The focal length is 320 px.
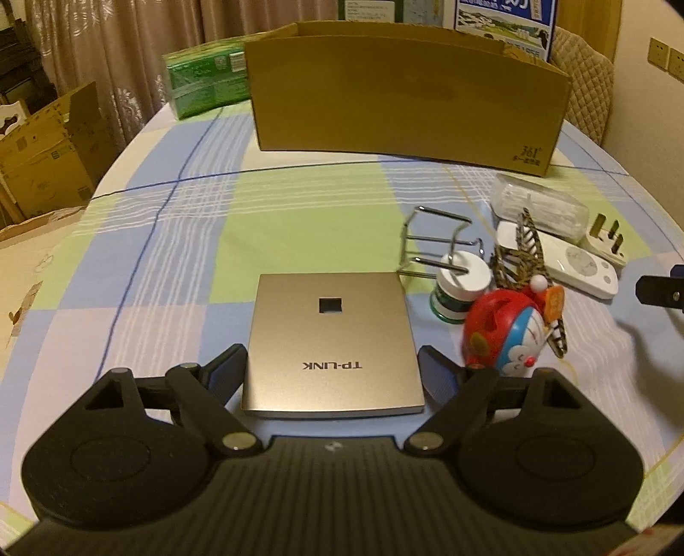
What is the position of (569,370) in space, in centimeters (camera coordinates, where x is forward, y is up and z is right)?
(15.1, -6.1, 14.7)

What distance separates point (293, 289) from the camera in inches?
6.93

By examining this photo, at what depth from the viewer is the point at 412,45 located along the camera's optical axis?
8.90 inches

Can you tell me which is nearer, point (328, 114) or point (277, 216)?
point (277, 216)

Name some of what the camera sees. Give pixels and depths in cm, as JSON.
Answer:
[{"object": "gold TP-LINK router", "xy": [331, 342], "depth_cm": 15.4}, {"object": "Doraemon toy", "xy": [507, 336], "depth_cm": 13.0}]

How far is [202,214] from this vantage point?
26.4cm

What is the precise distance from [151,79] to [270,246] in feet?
5.159

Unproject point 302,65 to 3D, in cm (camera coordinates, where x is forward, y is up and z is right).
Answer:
(25.4, 19.5, -2.9)

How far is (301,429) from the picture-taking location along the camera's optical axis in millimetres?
137

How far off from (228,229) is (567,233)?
279 millimetres

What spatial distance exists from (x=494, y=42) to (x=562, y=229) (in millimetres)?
347

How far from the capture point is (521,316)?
13.1cm

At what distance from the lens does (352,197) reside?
0.894 feet

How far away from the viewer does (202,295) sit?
0.201 meters

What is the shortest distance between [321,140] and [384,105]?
0.078m

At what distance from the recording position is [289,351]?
150mm

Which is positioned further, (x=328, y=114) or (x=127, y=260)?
(x=328, y=114)

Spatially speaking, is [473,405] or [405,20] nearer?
[473,405]
